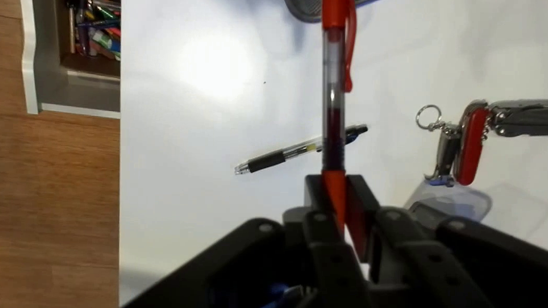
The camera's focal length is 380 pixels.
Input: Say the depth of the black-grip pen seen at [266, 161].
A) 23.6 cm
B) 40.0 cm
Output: B)
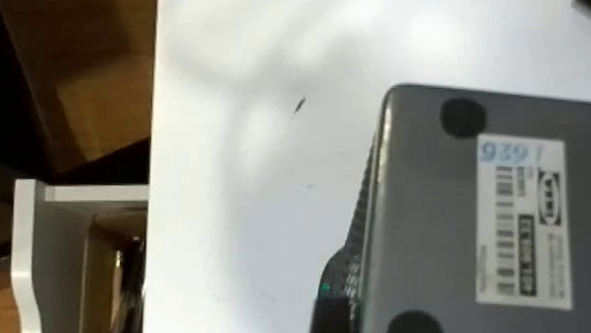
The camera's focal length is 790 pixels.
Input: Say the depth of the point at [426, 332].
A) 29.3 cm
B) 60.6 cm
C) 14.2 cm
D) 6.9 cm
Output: C)
